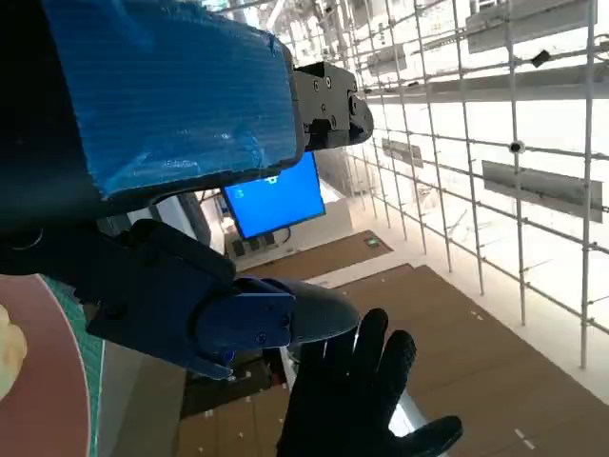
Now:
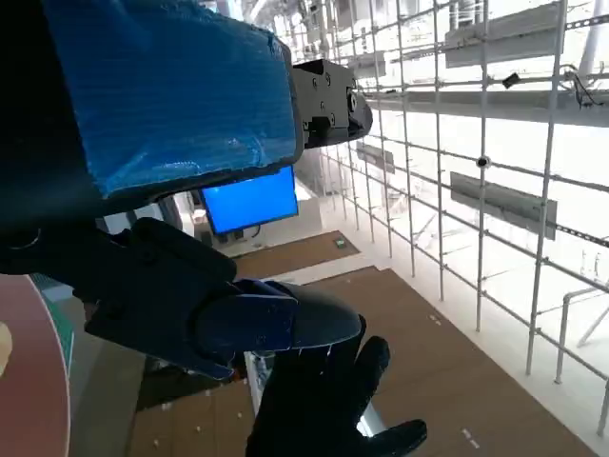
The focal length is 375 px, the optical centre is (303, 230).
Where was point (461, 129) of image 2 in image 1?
[490, 115]
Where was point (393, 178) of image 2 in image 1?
[422, 172]
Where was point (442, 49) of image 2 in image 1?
[463, 34]
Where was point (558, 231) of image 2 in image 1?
[605, 213]
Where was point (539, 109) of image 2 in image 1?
[574, 86]
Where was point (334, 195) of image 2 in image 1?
[363, 195]
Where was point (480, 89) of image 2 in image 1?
[507, 71]
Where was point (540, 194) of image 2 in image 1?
[581, 176]
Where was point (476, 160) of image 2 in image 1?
[508, 146]
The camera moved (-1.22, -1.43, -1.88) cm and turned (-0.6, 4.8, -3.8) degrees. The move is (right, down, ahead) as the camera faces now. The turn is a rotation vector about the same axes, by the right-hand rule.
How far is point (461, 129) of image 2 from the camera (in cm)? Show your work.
In image 1: (490, 115)
Lens distortion: small
With the camera's turn undone = (490, 115) rotated by (0.6, -4.8, 3.8) degrees = (460, 126)
Disparity in y = 126 − 129 = -3 px, too small to triangulate
Depth ≈ 319.3 cm
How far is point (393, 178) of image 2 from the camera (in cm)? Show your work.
In image 1: (422, 172)
Lens distortion: small
With the camera's turn undone = (422, 172) rotated by (0.6, -4.8, 3.8) degrees = (392, 176)
Disparity in y = 176 − 178 = -2 px, too small to triangulate
Depth ≈ 431.3 cm
